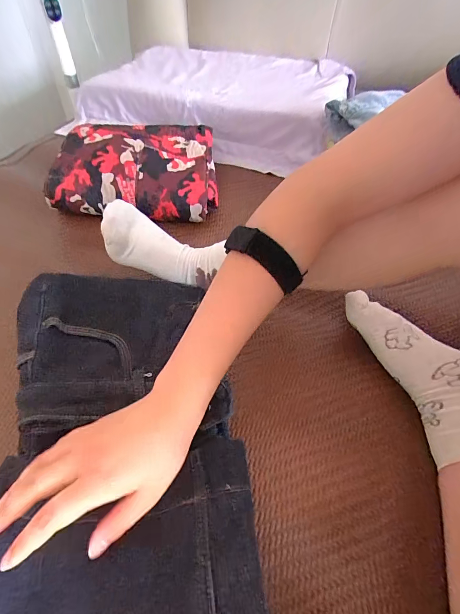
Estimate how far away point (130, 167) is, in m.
0.604
